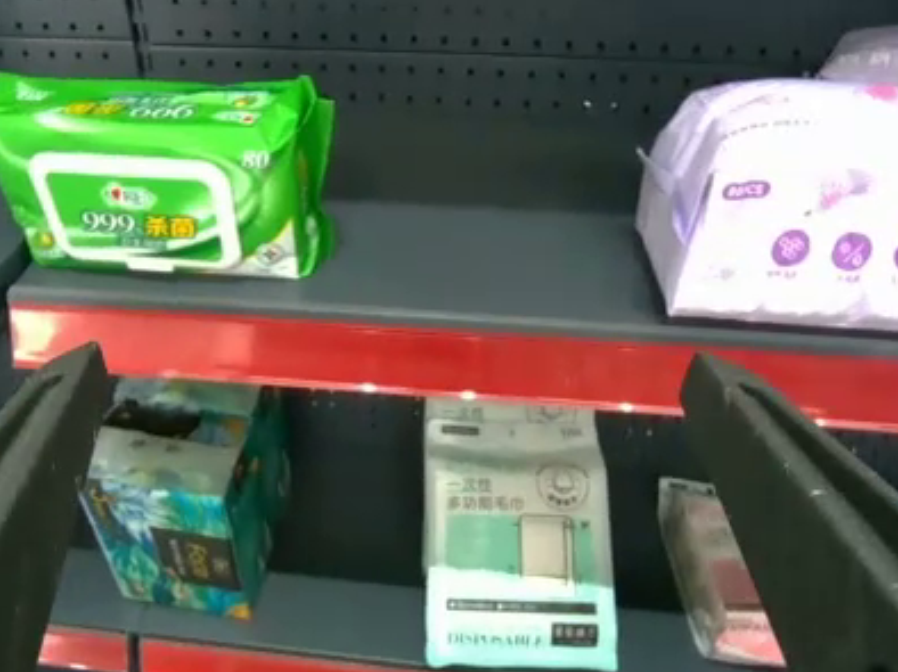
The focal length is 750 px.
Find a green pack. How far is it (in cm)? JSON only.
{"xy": [144, 176], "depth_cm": 39.8}
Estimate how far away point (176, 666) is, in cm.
70.5
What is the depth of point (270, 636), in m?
0.702
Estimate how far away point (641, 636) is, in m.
0.718
